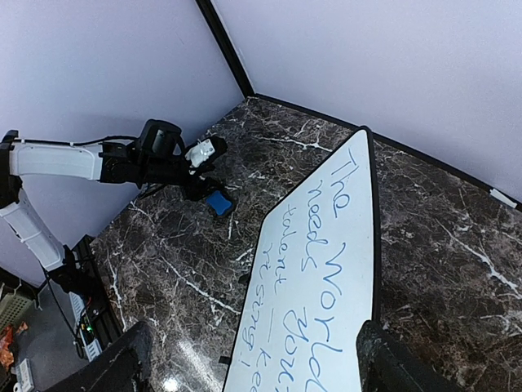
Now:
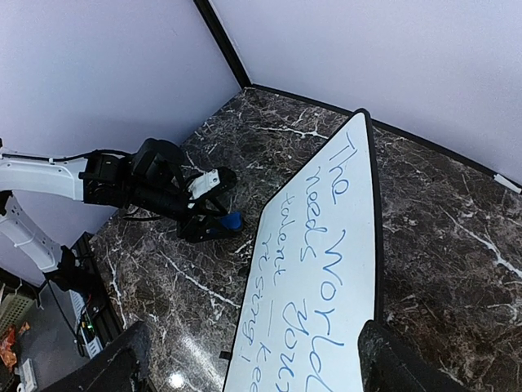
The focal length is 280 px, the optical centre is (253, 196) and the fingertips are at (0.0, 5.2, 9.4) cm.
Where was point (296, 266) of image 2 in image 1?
[297, 275]
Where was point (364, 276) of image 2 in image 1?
[362, 287]
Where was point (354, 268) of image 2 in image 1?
[353, 279]
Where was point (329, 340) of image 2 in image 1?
[328, 347]
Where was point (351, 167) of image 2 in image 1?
[353, 183]
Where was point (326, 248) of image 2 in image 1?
[327, 259]
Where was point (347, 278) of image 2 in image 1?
[346, 288]
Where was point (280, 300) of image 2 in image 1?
[281, 308]
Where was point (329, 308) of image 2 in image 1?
[329, 316]
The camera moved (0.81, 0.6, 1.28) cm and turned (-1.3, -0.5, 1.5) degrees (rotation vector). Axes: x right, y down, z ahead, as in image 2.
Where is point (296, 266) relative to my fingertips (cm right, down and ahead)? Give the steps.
In image 1: (297, 275)
Lens distortion: small
Without the rotation = (297, 275) rotated by (1.3, 0.5, -1.5) degrees = (301, 267)
Shift in x = 301 - 296 = 5 px, too small to triangulate
Depth by eye ≈ 31.4 cm
Right of the camera ≈ 5.0 cm
Down from the camera ≈ 8.1 cm
Offset = (right, down, depth) - fingertips = (5.0, 8.1, 31.4) - (0.0, 5.2, 9.4) = (5.0, 2.9, 22.0) cm
Is that point where the fingertips would close? no
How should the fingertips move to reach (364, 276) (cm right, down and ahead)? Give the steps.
In image 1: (362, 287)
Lens distortion: too large to triangulate
Depth by eye ≈ 20.1 cm
Right of the camera ≈ 8.7 cm
Down from the camera ≈ 6.2 cm
Offset = (right, down, depth) - fingertips = (8.7, 6.2, 20.1) - (0.0, 5.2, 9.4) = (8.7, 1.0, 10.7) cm
Is that point where the fingertips would close? no
